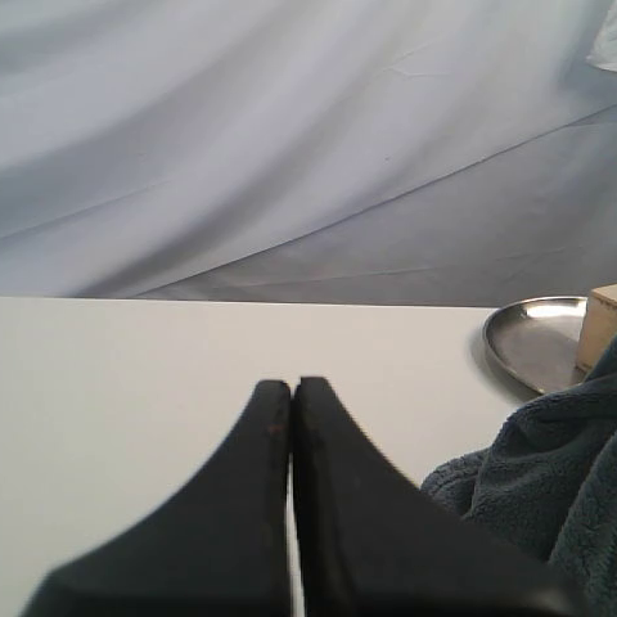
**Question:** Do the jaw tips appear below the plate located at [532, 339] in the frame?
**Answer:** Yes.

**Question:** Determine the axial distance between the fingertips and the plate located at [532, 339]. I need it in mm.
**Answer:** Roughly 305 millimetres ahead of the tips.

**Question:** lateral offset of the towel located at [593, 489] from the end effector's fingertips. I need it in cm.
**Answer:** Close to 8.1 centimetres right.

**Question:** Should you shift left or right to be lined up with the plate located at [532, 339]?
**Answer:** Looks like right.

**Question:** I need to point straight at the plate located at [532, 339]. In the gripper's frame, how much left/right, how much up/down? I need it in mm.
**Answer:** Move the gripper 171 millimetres right and 125 millimetres down.

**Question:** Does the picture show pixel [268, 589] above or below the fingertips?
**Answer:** In the picture, pixel [268, 589] is below the fingertips.

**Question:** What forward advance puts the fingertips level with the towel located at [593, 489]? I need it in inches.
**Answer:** I'd say 1.6 inches.

